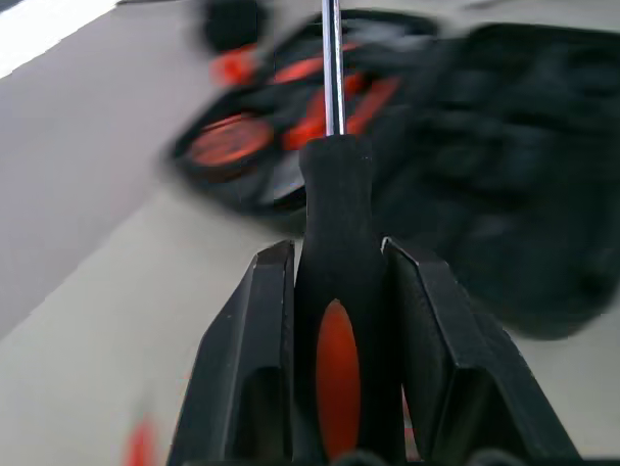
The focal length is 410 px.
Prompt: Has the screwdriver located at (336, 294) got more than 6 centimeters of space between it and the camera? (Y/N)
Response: Y

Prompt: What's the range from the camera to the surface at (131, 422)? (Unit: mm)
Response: 204 millimeters

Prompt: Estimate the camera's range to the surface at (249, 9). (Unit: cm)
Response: 42 centimeters

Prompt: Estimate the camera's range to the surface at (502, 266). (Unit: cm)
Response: 21 centimeters

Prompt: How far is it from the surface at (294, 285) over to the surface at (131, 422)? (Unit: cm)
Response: 17 centimeters

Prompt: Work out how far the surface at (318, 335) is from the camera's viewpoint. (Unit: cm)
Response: 8 centimeters

